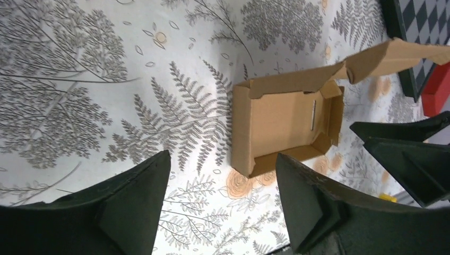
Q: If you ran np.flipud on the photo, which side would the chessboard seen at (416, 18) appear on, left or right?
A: Right
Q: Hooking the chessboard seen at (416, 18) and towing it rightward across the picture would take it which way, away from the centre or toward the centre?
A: Away from the centre
